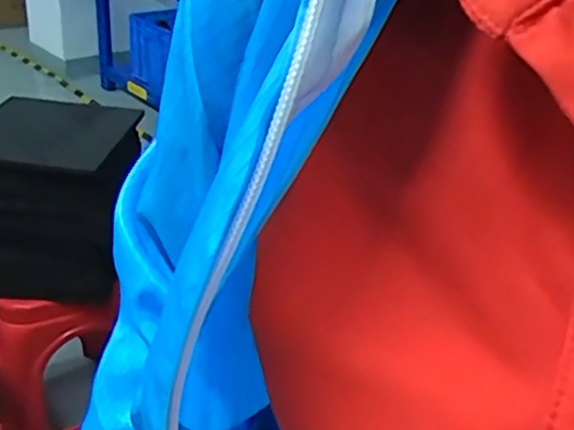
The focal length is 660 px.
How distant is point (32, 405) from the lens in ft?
3.854

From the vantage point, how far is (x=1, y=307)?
1.043 m

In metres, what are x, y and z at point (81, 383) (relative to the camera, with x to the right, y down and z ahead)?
(-0.468, 0.384, 1.492)

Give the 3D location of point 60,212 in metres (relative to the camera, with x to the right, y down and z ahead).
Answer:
(-0.344, -0.004, 0.995)

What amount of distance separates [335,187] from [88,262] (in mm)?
978

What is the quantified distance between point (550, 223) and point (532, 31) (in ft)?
0.139

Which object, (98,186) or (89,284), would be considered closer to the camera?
(98,186)

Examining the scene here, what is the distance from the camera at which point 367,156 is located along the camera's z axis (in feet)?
0.560

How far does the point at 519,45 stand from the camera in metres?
0.129

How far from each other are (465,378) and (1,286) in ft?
3.300

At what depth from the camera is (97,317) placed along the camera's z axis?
1142mm

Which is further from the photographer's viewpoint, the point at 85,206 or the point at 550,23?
the point at 85,206

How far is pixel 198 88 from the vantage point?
23.3 cm

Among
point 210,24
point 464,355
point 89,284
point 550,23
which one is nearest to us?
point 550,23

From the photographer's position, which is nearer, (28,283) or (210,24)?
(210,24)

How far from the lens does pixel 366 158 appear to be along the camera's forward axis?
0.171 meters

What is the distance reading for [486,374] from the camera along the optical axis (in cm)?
15.1

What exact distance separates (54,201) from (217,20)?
0.822 m

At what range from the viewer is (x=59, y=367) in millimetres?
1427

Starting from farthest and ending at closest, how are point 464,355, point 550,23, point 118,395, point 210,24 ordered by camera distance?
point 118,395 > point 210,24 > point 464,355 > point 550,23

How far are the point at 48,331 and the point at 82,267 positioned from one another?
0.133 m

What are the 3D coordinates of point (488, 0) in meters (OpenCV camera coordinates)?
(0.040, -0.043, 0.135)
